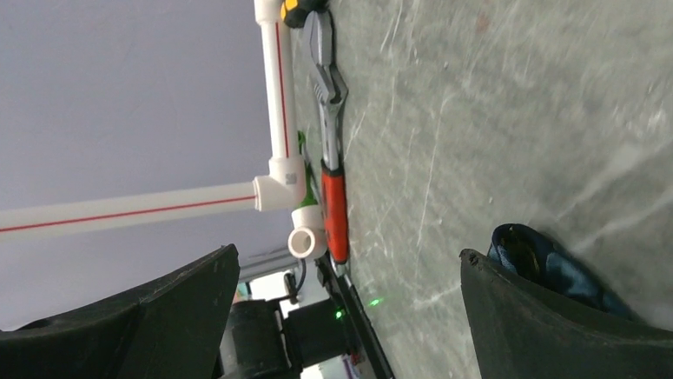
Prompt: Work out how far the gripper fingertips are from the fabric near <524, 251>. I need it in centimeters. No need to be exact. Just the number.
Response: 6

Prompt: How big is the gap between the gripper tips and the white pipe near <62, 219> (centimeters)? No need to be exact. Just the number.
Response: 28

